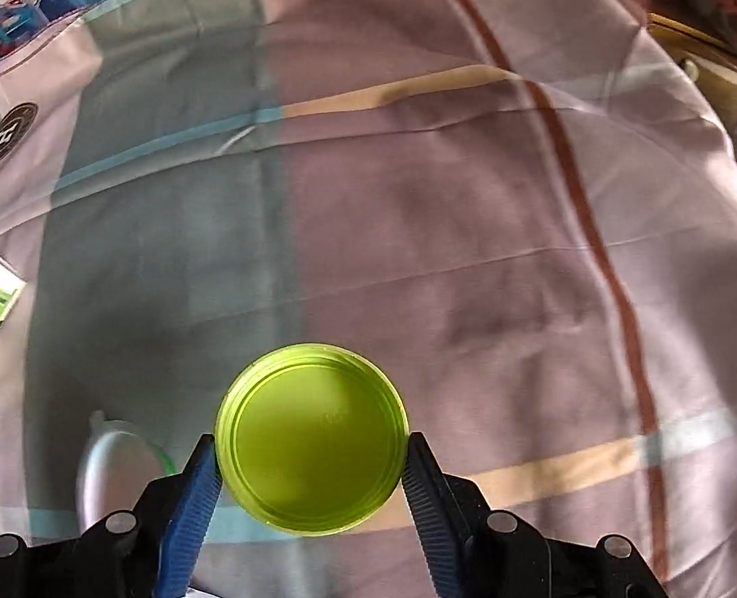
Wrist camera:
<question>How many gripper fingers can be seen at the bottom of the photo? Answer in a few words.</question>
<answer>Two gripper fingers.</answer>
<question>Point (x=551, y=559) or point (x=381, y=270), farther from camera?</question>
<answer>Point (x=381, y=270)</answer>
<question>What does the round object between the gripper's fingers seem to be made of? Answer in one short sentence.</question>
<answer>It seems to be made of plastic.</answer>
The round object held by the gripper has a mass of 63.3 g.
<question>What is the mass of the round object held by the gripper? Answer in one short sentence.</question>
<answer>Its mass is 63.3 g.</answer>
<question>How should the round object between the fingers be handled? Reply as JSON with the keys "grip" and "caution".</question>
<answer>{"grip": "Hold it by opposite sides of the rim", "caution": "Squeeze gently so it does not bend or slip out"}</answer>
<question>Estimate how far from the lens the bedsheet at (x=487, y=178) is. A rough figure will do. Say it as you would aloud.</question>
<answer>Eight inches</answer>
